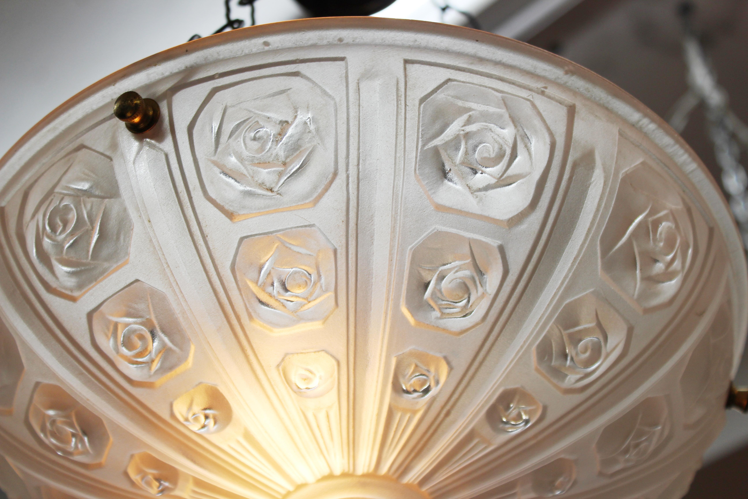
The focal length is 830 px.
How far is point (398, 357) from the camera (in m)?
0.42
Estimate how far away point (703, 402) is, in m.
0.48
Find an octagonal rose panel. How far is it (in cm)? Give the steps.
Pixel: (78, 223)
Opposite edges: (70, 299), (84, 147)
Apparent span = √((84 - 70)² + (299 - 147)²) = 153 px
Physical span ≈ 7.5 cm
Depth = focal length · physical span / apparent span = 830 · 7.5 / 153 = 40.7 cm
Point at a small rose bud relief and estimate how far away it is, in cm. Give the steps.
Pixel: (452, 280)
Opposite edges: (415, 325), (485, 241)
Apparent span = √((485 - 415)² + (325 - 241)²) = 109 px
Physical span ≈ 5.4 cm
Depth = focal length · physical span / apparent span = 830 · 5.4 / 109 = 41.1 cm
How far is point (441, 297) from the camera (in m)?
0.41
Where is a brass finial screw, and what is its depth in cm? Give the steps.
Pixel: (137, 111)
Opposite edges: (115, 101), (158, 122)
Apparent span = √((158 - 115)² + (122 - 101)²) = 48 px
Physical span ≈ 2.2 cm
Depth = focal length · physical span / apparent span = 830 · 2.2 / 48 = 38.0 cm
